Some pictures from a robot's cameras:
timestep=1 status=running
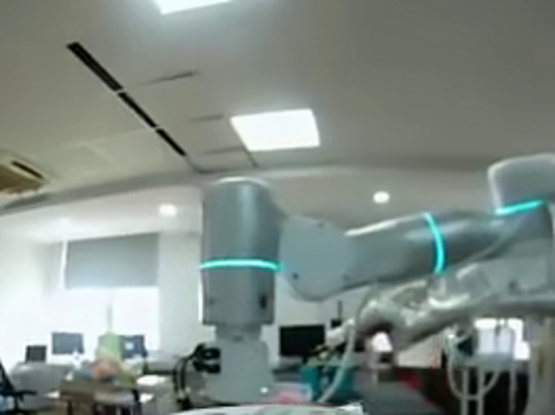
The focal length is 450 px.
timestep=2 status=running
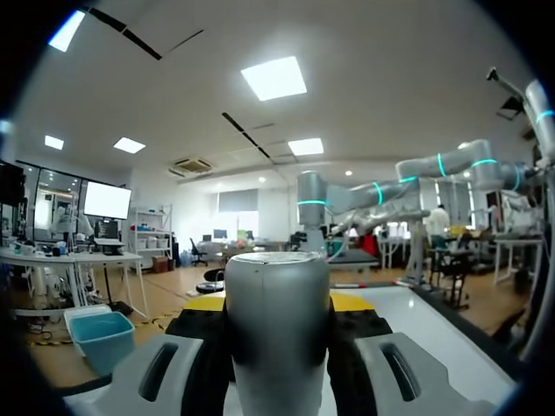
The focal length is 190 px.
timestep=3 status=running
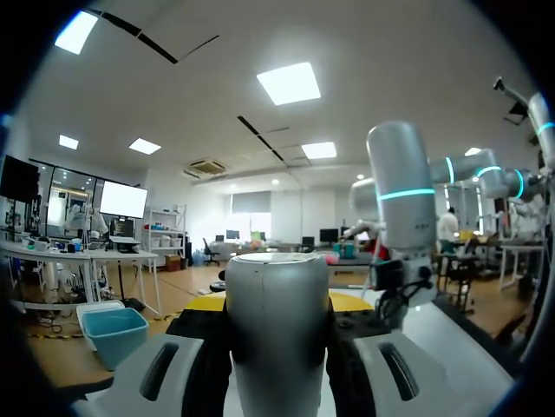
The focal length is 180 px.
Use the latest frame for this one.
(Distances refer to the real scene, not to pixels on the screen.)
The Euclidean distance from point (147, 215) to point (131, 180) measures 1.50 m.
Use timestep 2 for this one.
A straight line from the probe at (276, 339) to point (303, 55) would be 2.05 m long.
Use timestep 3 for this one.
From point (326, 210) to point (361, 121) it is 2.88 m.
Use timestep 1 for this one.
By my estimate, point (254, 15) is 2.24 m from the camera.
